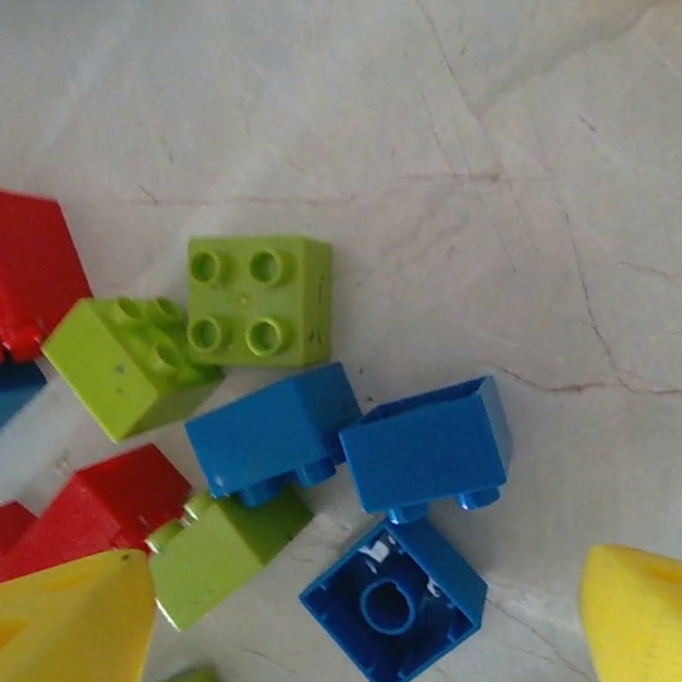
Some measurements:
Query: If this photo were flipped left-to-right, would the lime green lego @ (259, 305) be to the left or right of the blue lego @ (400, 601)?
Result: Right.
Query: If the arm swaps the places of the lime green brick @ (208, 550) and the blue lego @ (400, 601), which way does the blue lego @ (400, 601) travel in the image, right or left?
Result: Left.
